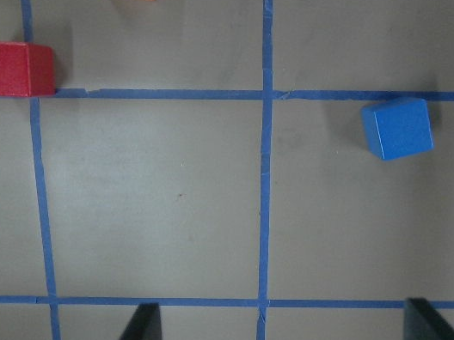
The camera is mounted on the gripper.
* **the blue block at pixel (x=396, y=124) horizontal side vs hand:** right
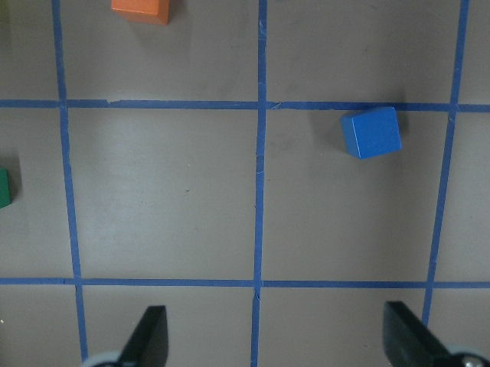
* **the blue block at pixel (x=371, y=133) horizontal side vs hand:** right
